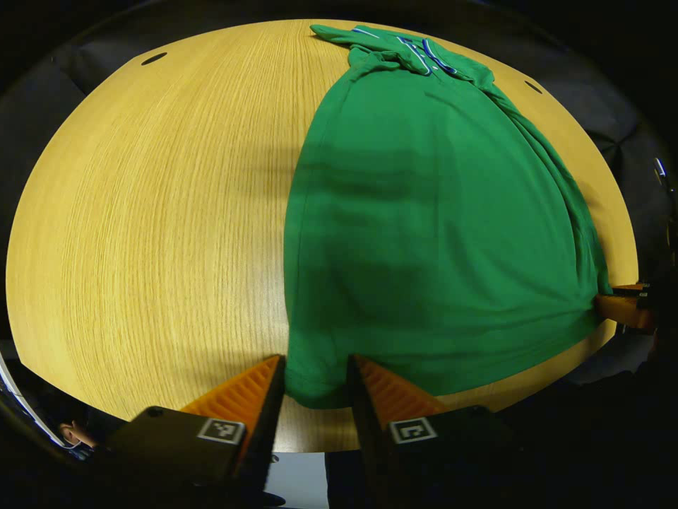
Out of the spot at pixel <193, 328> and the spot at pixel <452, 221>, the one further from the camera is the spot at pixel <452, 221>.
The straight-line distance between the spot at pixel <185, 156> and the spot at pixel <193, 328> is 140 mm.
Measured from the camera, the spot at pixel <185, 156> is 126 mm away.
The z-distance from the camera to the spot at pixel <246, 178> is 131 mm.
In this image, the depth of the spot at pixel <194, 296> is roughly 116 mm.
The straight-line distance between the spot at pixel <365, 240> and the spot at pixel <194, 296> is 111 mm.
